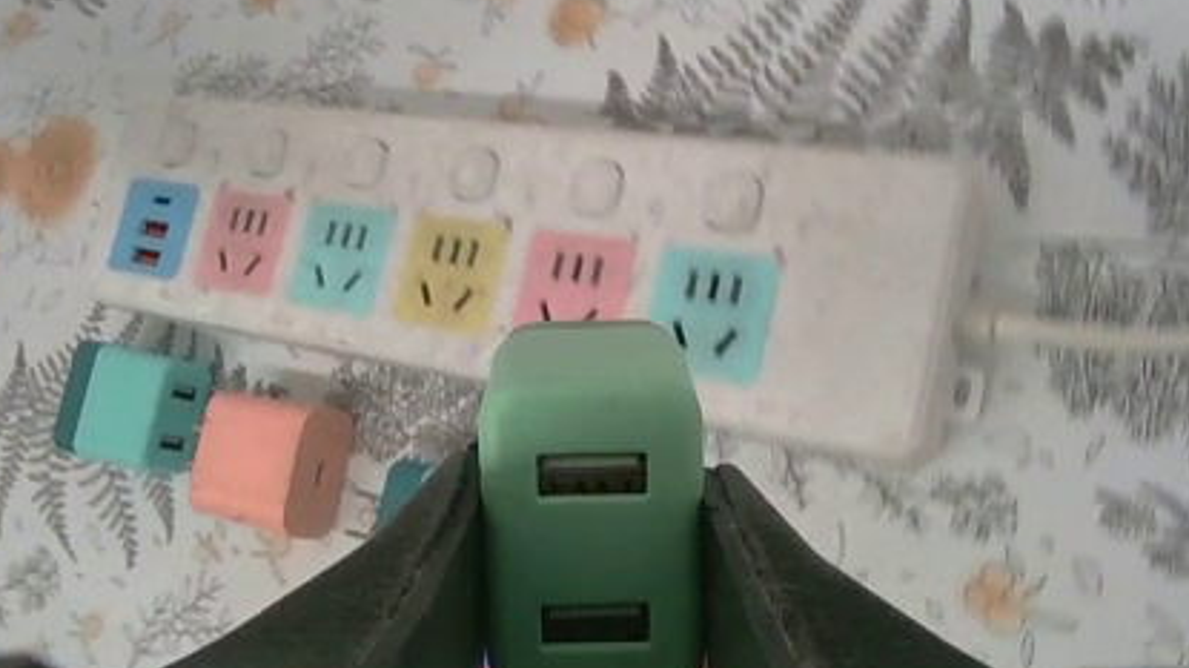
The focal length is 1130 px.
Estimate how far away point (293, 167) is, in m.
0.372
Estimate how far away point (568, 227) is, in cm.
32.4
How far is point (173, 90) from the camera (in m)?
0.446
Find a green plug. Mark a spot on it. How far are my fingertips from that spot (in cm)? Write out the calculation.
Where the fingertips would meet: pixel (597, 484), depth ~ 14.9 cm
Green plug: pixel (594, 543), depth ~ 12.5 cm
Ahead = object depth - fingertip depth = 12.5 - 14.9 = -2.4 cm
Right of the fingertips ~ 0.0 cm
Down from the fingertips ~ 0.3 cm
Total distance = sqrt(ahead**2 + right**2 + down**2) = sqrt((-2.4)**2 + 0.0**2 + 0.3**2) = 2.4 cm
